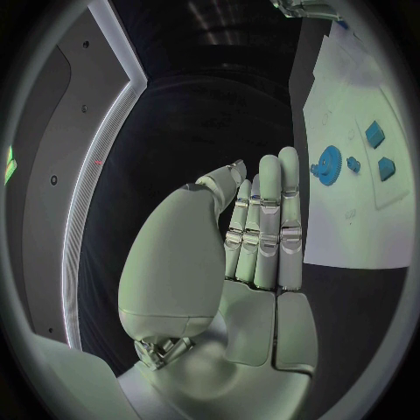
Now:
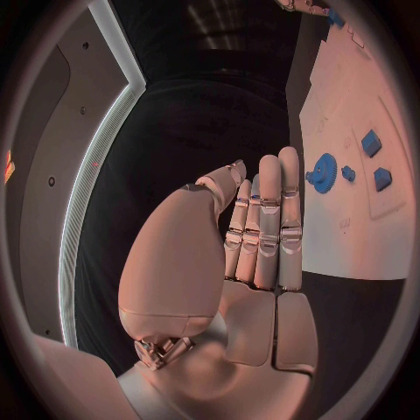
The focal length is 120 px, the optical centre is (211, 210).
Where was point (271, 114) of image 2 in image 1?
[274, 109]
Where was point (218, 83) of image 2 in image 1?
[219, 79]
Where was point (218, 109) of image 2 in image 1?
[220, 105]
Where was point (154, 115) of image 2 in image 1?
[156, 112]
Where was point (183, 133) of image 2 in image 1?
[185, 129]
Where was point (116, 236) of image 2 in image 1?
[119, 233]
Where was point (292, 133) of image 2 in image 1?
[296, 127]
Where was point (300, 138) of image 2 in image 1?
[304, 132]
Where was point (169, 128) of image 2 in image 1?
[171, 124]
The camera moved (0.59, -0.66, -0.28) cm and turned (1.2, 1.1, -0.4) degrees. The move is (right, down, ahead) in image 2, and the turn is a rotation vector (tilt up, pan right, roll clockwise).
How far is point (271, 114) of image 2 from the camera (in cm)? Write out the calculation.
Match in image 1: (274, 109)
Lens distortion: too large to triangulate
Estimated depth ≈ 74.8 cm
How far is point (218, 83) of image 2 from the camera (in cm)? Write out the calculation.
Match in image 1: (219, 79)
Lens distortion: too large to triangulate
Estimated depth ≈ 85.9 cm
